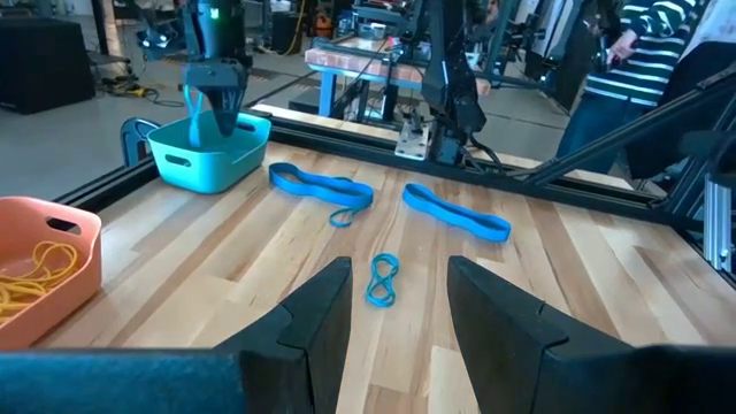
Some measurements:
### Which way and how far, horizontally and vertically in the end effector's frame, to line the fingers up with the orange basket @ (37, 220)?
You'd move 11.1 inches left and 2.1 inches down.

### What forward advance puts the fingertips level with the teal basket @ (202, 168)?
Still 12.6 inches.

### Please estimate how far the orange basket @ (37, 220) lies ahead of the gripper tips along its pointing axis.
About 7.1 inches along the axis.

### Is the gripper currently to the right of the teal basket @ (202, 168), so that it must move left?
Yes.

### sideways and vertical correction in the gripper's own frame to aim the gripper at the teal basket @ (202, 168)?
Move 8.0 inches left and 1.8 inches down.

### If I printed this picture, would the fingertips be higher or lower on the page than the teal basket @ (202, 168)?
In the picture, the fingertips appear lower than the teal basket @ (202, 168).

